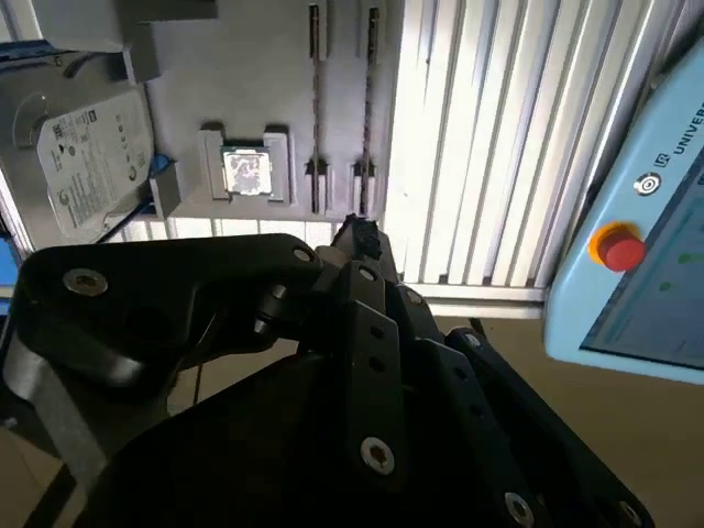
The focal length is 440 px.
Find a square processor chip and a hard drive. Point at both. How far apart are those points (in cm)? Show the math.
Square processor chip: pixel (244, 172), depth: about 32.1 cm
Hard drive: pixel (89, 154), depth: about 24.2 cm
Gap in the image plane: about 6.9 cm
Depth gap = 32.1 - 24.2 = 7.9 cm
Total distance = sqrt(gap in the image plane^2 + depth gap^2) = sqrt(6.9^2 + 7.9^2) = 10.5 cm
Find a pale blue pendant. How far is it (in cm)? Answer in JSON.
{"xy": [649, 276], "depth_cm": 35.1}
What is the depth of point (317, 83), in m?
0.299
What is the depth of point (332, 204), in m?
0.342
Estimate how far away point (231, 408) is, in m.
0.068
